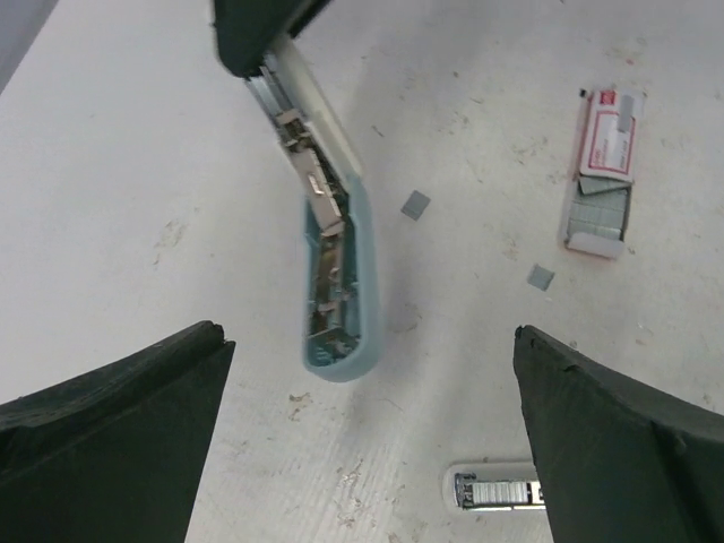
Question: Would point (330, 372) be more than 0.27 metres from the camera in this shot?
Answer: No.

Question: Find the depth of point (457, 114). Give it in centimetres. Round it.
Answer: 37 centimetres.

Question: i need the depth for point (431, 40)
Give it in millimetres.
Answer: 390 millimetres.

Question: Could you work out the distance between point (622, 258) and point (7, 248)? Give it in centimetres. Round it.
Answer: 46 centimetres.

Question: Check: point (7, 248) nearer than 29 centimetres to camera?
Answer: No.

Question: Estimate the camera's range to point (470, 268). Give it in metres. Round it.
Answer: 0.34 metres.

